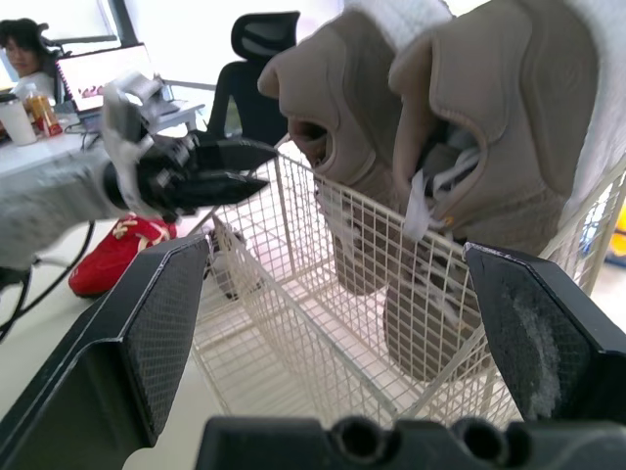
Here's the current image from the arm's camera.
Operator: how far away is point column 191, row 168 from point column 487, row 197
A. 22.1in
B. 13.8in
C. 8.7in
Robot: C.
Operator: Has point column 584, row 74 got more than 4in of space between it and the camera?
A. No
B. Yes
Robot: B.
Operator: How much extra distance from the camera does point column 191, row 168 have compared with point column 414, row 139?
A. 1.9in
B. 8.9in
C. 4.1in
D. 0.9in
Robot: C.
Operator: Point column 487, row 197 is how far from the camera?
A. 4.7in
B. 7.1in
C. 3.1in
Robot: B.
Operator: Between point column 130, row 377 and point column 195, row 265, which is at greater depth?
A. point column 130, row 377
B. point column 195, row 265
Robot: B.
